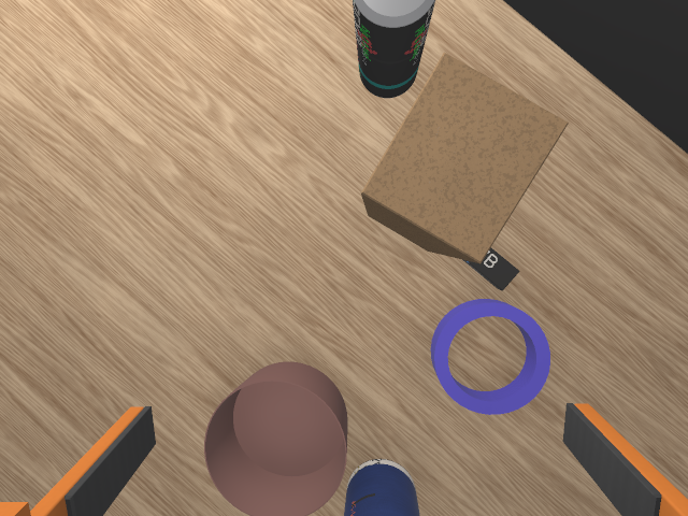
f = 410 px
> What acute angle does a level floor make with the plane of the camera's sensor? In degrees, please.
approximately 5 deg
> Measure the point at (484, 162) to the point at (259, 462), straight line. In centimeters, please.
approximately 35.5 centimetres
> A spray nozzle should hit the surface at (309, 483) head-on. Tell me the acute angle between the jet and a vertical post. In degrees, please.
approximately 86 deg
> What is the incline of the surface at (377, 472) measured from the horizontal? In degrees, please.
approximately 90 deg
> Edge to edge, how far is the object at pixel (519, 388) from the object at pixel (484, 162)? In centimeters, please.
approximately 5.8 centimetres
